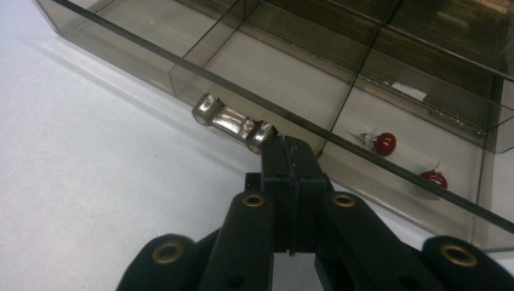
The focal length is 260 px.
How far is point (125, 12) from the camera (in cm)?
15.5
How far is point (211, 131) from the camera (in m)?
0.123
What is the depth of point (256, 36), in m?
0.154
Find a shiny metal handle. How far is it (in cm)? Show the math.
Position in the image: (212, 114)
Endpoints: (197, 103), (265, 140)
Apparent span = √((265 - 197)² + (140 - 103)²) = 77 px
Real span ≈ 2.8 cm
Depth = focal length × real span / apparent span = 260 × 2.8 / 77 = 9.5 cm
